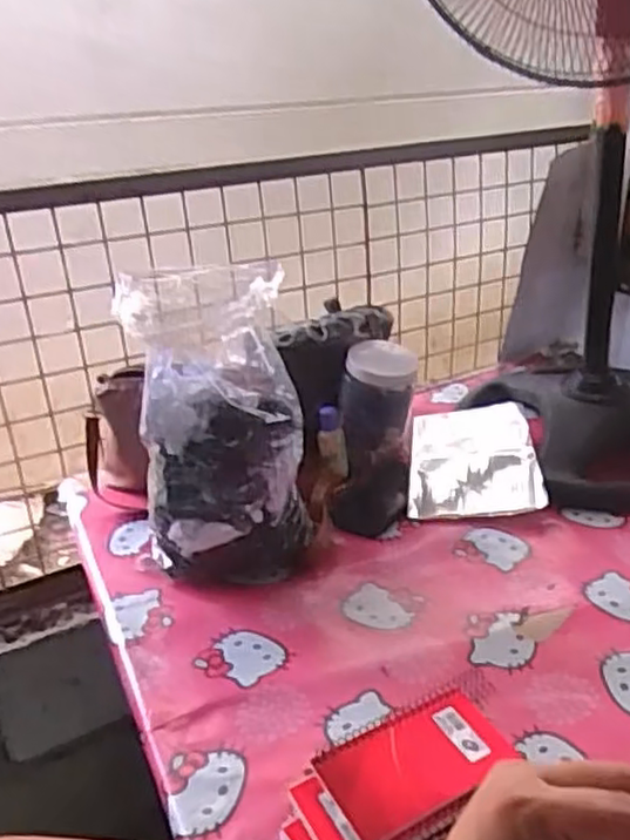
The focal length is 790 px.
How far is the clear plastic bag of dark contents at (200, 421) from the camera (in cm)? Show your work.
Opposite edges: (194, 267), (237, 582)
True size ≈ 34.8 cm
Size in the image = √((237 - 194)² + (582 - 267)²) = 318 px
Depth = focal length × true size / size in the image = 790 × 34.8 / 318 = 86.5 cm
